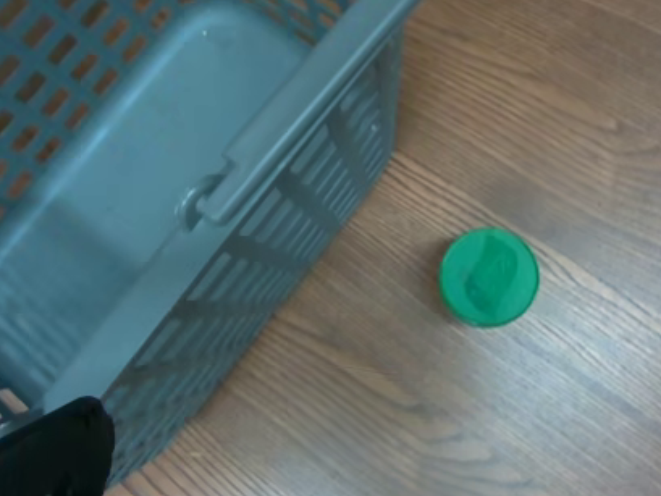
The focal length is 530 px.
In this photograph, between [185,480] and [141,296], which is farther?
[185,480]

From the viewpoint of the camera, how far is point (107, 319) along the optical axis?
0.194 metres

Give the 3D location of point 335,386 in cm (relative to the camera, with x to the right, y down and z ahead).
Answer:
(0.5, 11.3, 42.9)

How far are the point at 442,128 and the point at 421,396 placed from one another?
225 mm

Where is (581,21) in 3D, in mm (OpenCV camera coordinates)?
(220, -199, 435)

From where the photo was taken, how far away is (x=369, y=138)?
1.030 ft

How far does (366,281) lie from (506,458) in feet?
0.580

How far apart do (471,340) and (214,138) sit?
269mm

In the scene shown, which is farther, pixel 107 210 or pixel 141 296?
pixel 107 210

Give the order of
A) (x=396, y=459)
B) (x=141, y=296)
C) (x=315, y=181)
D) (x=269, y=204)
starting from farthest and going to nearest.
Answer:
(x=396, y=459) > (x=315, y=181) > (x=269, y=204) > (x=141, y=296)

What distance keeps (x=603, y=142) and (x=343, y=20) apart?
12.07 inches

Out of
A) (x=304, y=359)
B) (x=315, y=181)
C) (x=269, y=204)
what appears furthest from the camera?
(x=304, y=359)

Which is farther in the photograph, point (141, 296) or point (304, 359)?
point (304, 359)

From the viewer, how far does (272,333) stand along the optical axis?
0.447m

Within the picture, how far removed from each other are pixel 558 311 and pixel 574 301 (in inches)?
0.59

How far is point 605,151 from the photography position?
412 millimetres

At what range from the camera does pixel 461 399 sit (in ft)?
1.333

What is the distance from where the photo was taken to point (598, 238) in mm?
402

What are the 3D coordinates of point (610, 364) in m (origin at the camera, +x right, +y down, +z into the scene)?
(0.218, 0.091, 0.385)

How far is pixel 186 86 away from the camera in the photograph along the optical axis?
463 mm

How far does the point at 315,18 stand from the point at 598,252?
285 mm

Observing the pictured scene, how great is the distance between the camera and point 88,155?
467mm

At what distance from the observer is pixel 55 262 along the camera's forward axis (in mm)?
458
